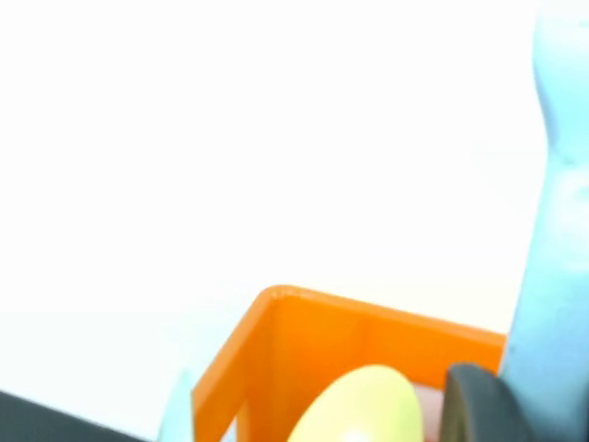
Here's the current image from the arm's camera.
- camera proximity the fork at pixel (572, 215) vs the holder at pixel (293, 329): The fork
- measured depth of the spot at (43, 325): 33.2 centimetres
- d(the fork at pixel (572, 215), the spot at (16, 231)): 26.2 centimetres
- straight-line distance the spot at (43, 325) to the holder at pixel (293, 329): 15.8 centimetres
